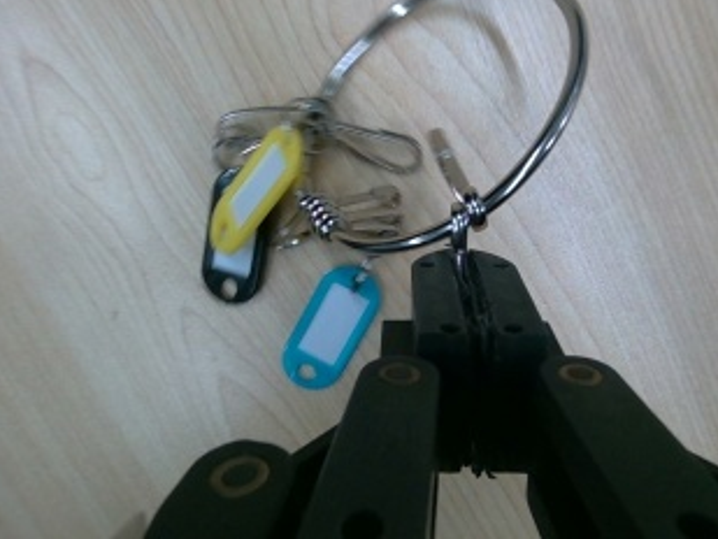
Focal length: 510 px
<question>How far should the jaws open to grab the yellow key tag at (273,166)?</question>
<answer>13 mm</answer>
<question>I'm curious how wide the blue key tag at (342,307) is.</question>
<answer>19 mm</answer>
<question>Work out how far the yellow key tag at (273,166) is from the blue key tag at (342,307).</question>
<answer>49 mm</answer>
<question>Longest side of the blue key tag at (342,307) — how long?</question>
<answer>44 mm</answer>
